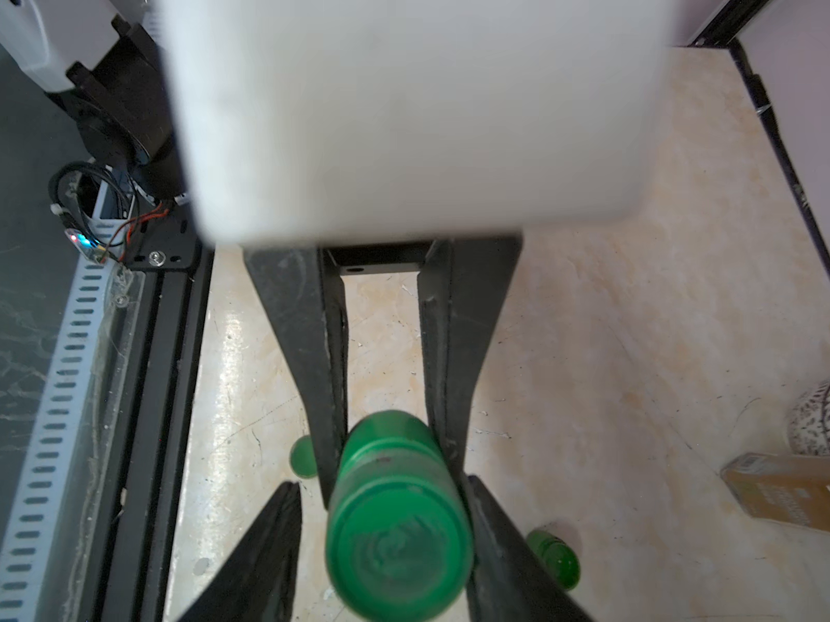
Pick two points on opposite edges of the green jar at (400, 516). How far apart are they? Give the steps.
Actual size: about 3.1 cm
Edge pixels: (328, 516), (467, 516)
Size in pixels = 467 - 328 = 139 px
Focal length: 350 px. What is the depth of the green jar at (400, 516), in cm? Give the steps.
Depth = focal length * actual size / size in pixels = 350 * 3.1 / 139 = 7.8 cm
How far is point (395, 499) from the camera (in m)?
0.077
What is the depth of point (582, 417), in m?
0.341
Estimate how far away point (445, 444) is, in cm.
10.0
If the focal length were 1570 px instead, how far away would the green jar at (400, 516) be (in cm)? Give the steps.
Depth = focal length * actual size / size in pixels = 1570 * 3.1 / 139 = 35.0 cm
